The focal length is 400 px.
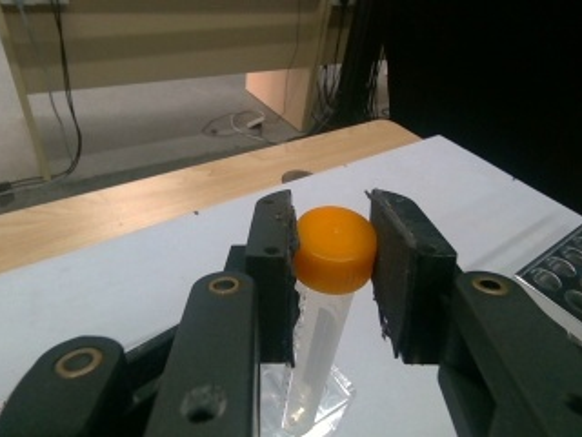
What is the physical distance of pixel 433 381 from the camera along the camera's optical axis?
10.97 inches

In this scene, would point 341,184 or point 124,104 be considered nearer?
point 341,184

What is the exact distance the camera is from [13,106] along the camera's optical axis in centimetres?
184.7

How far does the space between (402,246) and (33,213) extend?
0.404 m

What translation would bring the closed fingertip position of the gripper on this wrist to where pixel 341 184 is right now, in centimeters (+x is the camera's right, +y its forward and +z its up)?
(4.8, 34.5, 4.1)

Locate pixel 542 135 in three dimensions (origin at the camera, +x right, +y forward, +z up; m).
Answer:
(0.648, 1.010, 0.213)

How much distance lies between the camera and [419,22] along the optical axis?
4.172 feet

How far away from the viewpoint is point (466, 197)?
471 mm

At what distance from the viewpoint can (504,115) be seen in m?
1.087

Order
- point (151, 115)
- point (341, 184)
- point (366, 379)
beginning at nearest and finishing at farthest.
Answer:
1. point (366, 379)
2. point (341, 184)
3. point (151, 115)

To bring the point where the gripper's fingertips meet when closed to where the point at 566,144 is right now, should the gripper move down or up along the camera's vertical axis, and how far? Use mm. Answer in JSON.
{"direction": "up", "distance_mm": 183}

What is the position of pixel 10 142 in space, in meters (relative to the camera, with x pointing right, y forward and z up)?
(-1.161, 1.618, 0.312)

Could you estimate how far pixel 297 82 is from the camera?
74.53 inches

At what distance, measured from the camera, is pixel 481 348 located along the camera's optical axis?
6.0 centimetres

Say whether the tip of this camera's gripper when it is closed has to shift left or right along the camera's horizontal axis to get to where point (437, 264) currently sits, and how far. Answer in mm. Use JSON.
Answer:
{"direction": "right", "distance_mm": 18}

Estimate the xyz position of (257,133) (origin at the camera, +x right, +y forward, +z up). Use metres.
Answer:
(-0.166, 1.951, 0.417)

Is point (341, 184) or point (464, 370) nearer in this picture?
point (464, 370)

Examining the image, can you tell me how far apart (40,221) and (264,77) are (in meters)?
1.926

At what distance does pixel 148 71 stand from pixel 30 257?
1244mm

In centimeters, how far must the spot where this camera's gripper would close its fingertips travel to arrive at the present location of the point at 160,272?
24.4

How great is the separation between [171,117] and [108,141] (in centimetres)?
36.0

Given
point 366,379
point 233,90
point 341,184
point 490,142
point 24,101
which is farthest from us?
point 233,90

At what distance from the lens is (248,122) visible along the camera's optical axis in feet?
6.660

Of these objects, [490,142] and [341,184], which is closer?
[341,184]

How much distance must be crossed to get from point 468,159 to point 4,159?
5.536ft

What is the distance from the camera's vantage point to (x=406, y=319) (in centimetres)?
7.9
